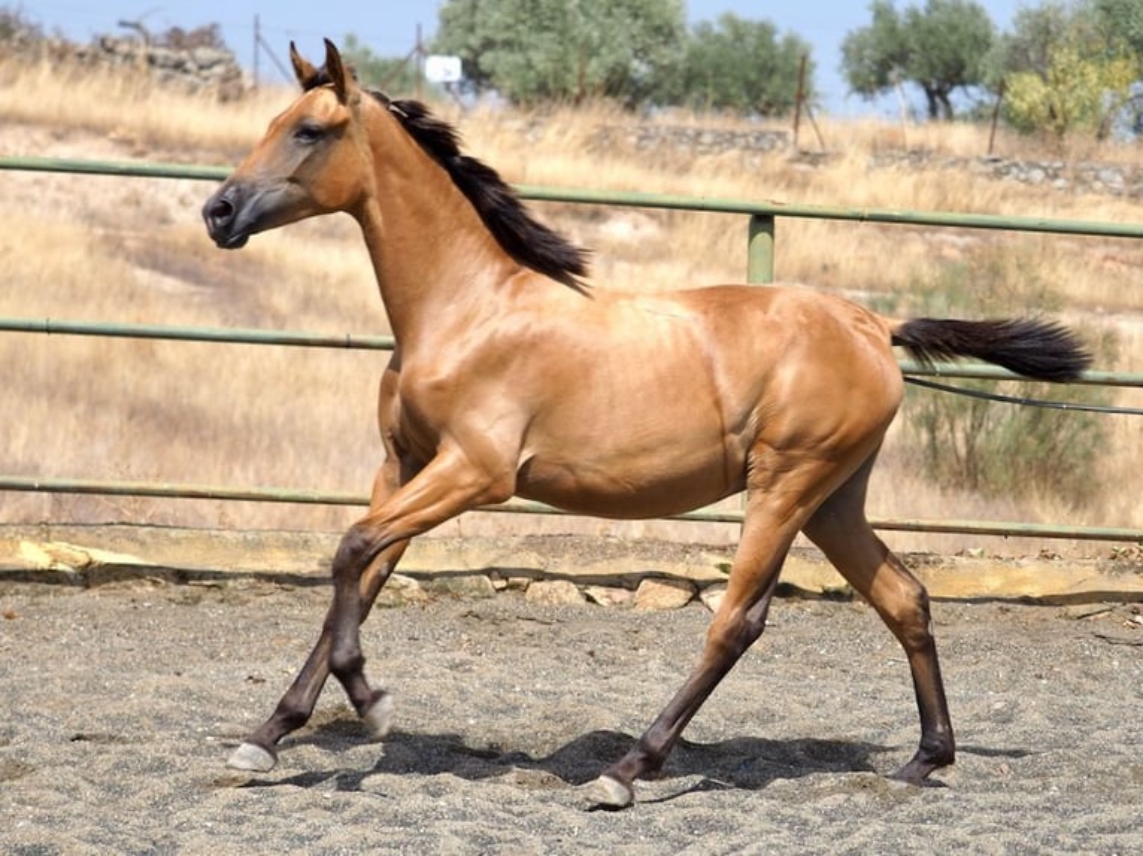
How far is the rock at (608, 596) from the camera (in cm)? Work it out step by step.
Edges: (584, 594), (632, 599)
Actual size ≈ 20.0 cm
Size in the image = √((632 − 584)² + (599 − 594)²) = 48 px
Focal length ≈ 3350 px
Depth = focal length × actual size / size in the image = 3350 × 20.0 / 48 = 1395.8 cm
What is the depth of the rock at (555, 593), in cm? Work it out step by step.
Edges: (524, 596), (584, 596)
Actual size ≈ 24.7 cm
Size in the image = 584 − 524 = 60 px
Depth = focal length × actual size / size in the image = 3350 × 24.7 / 60 = 1379.1 cm
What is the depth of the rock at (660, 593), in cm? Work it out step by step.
Edges: (634, 594), (695, 593)
Actual size ≈ 25.0 cm
Size in the image = √((695 − 634)² + (594 − 593)²) = 61 px
Depth = focal length × actual size / size in the image = 3350 × 25.0 / 61 = 1373.0 cm
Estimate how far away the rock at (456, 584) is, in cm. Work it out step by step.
Edges: (425, 587), (493, 585)
Actual size ≈ 27.9 cm
Size in the image = √((493 − 425)² + (587 − 585)²) = 68 px
Depth = focal length × actual size / size in the image = 3350 × 27.9 / 68 = 1374.5 cm
